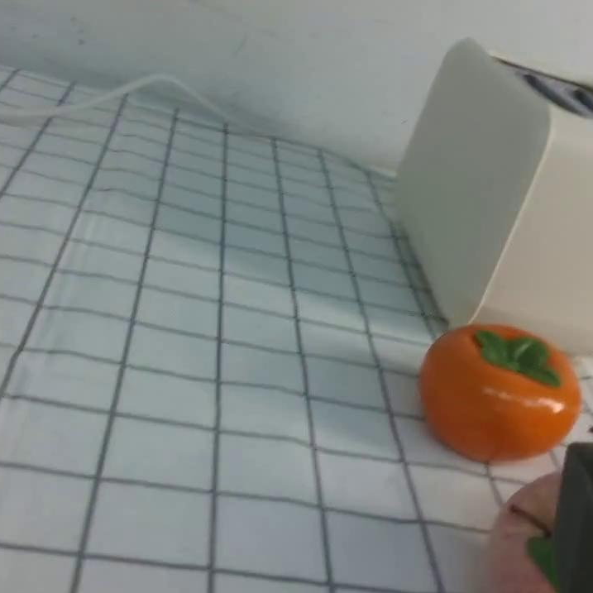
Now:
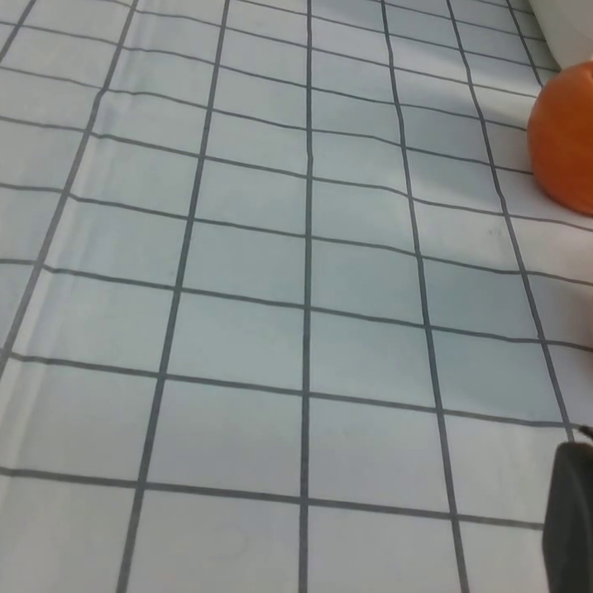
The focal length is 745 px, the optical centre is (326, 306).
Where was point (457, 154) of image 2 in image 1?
[358, 401]
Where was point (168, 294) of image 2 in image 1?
[72, 559]
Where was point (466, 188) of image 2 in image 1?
[367, 435]
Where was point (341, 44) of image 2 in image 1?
[250, 298]
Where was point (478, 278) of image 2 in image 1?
[378, 530]
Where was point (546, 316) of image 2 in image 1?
[445, 568]
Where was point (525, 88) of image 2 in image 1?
[417, 337]
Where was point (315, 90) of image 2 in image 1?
[225, 343]
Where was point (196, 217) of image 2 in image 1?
[102, 478]
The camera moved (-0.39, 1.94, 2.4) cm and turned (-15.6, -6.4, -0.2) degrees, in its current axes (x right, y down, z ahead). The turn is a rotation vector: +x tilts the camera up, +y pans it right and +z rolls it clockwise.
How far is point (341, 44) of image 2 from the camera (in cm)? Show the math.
Match in image 1: (250, 298)
Lens distortion: small
Corrected for the turn = (250, 298) rotated by (15.6, 6.4, 0.2) degrees = (333, 90)
Parallax in y = 90 − 44 = 46 px
Pixels from centre = 90 − 306 = -216 px
Depth = (focal length × move down − pixels from centre × move ahead) / parallax = (745 × 1.94 − (-216) × 2.4) / 46 = (1445.3 − (-518.4)) / 46 = 1963.7 / 46 = 42.7 cm
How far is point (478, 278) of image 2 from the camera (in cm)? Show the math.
Match in image 1: (378, 530)
Lens distortion: small
Corrected for the turn = (378, 530) rotated by (15.6, 6.4, 0.2) degrees = (459, 322)
Parallax in y = 322 − 278 = 44 px
Pixels from centre = 322 − 306 = 16 px
Depth = (focal length × move down − pixels from centre × move ahead) / parallax = (745 × 1.94 − 16 × 2.4) / 44 = (1445.3 − 38.4) / 44 = 1406.9 / 44 = 32.0 cm
